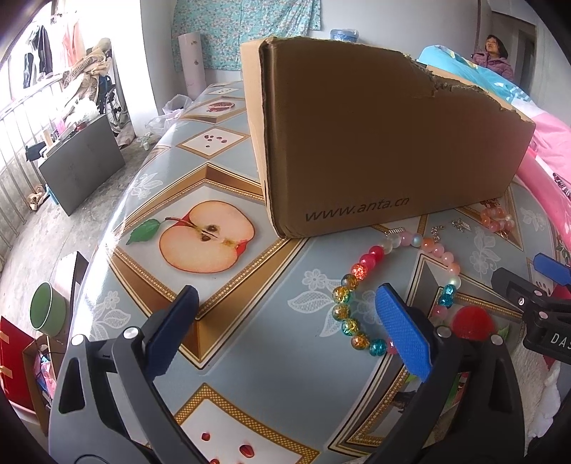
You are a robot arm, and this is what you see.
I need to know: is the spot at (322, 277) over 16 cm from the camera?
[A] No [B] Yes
A
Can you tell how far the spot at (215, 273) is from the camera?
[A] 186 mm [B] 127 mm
B
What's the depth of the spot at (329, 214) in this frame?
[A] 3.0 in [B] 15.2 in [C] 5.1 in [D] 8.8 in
C
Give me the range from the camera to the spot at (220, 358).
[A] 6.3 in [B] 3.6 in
B
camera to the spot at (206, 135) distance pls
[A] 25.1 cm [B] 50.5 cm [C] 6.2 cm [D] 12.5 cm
A
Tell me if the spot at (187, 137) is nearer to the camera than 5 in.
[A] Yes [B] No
B
